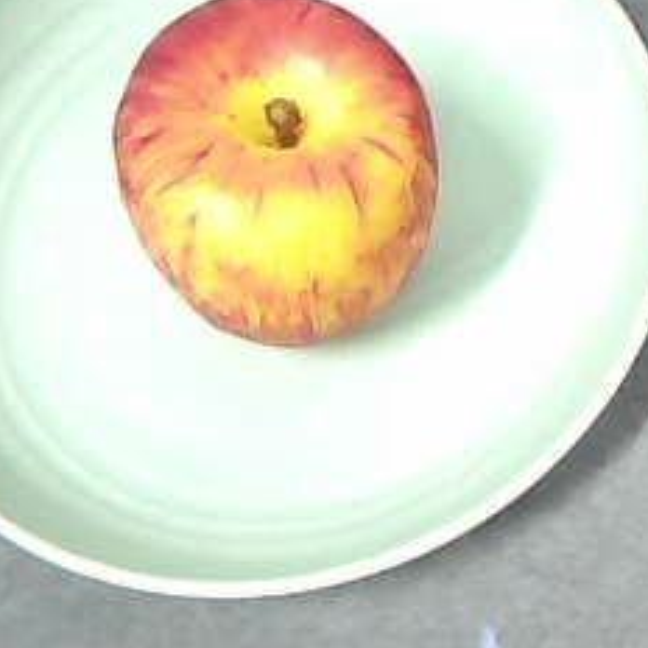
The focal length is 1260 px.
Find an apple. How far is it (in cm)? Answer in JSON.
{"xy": [275, 124], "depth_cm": 26.1}
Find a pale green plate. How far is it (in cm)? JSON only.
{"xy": [157, 451], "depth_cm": 30.3}
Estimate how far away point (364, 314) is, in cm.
28.4
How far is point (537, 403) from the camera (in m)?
0.293
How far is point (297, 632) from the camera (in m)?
0.293
